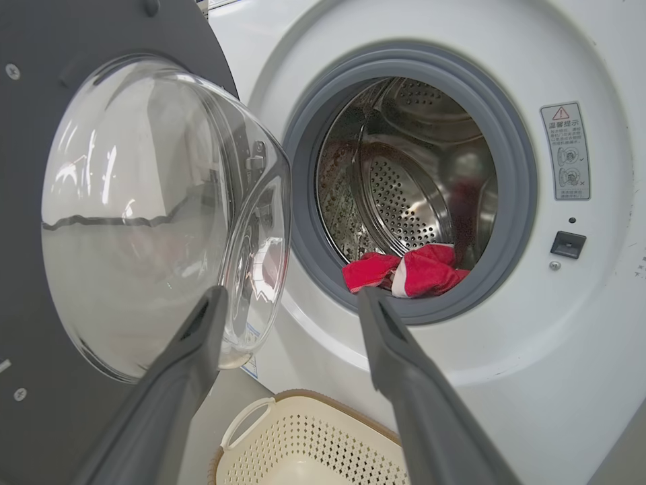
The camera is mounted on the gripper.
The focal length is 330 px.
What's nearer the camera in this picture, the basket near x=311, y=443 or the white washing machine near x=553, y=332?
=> The white washing machine.
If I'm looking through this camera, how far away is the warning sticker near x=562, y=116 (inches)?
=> 10.3 in.
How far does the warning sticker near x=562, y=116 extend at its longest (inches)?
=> 3.2 in.
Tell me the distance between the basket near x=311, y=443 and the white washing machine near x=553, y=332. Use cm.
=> 42.8 cm.
